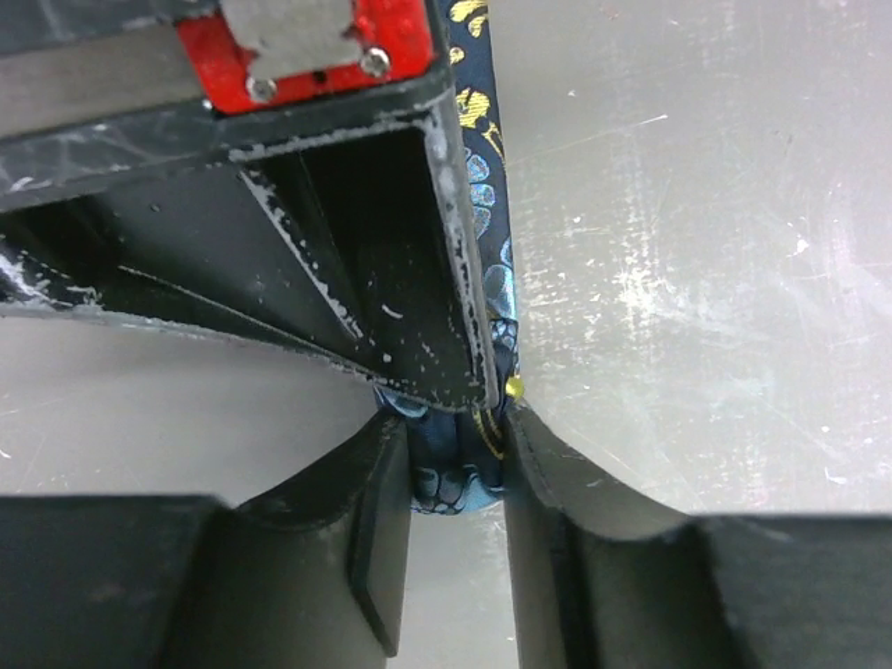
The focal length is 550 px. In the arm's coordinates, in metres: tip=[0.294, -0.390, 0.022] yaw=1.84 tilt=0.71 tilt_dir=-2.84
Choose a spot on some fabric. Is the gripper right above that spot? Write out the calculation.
Fabric: pixel (456, 452)
Going straight down, the gripper lands at: (456, 405)
Error right in the image ≈ 0.001 m
Error up in the image ≈ -0.007 m
Image right, in the arm's axes = (cos(yaw), sin(yaw)) = (cos(1.84), sin(1.84)) = (-0.266, 0.964)
Image up, in the arm's axes = (-sin(yaw), cos(yaw)) = (-0.964, -0.266)
Move = error right × image right + error up × image up = 0.001 × (-0.266, 0.964) + (-0.007) × (-0.964, -0.266) = (0.006, 0.003) m
Target = tip + move = (0.294, -0.390) + (0.006, 0.003) = (0.300, -0.387) m
Distance to move = √(0.006² + 0.003²) = 0.007 m
Lined up (within 0.02 m)? 0.007 < 0.02, so yes
